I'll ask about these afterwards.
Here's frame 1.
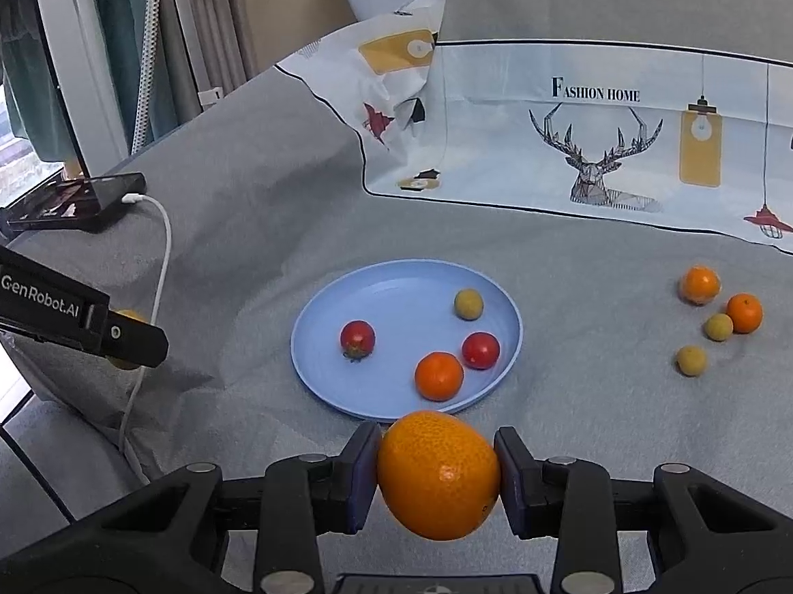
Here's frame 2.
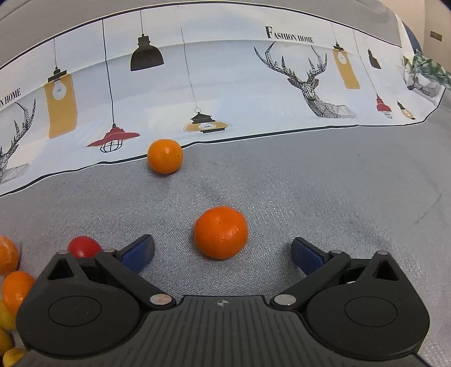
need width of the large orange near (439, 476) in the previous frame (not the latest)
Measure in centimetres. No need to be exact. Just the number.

3

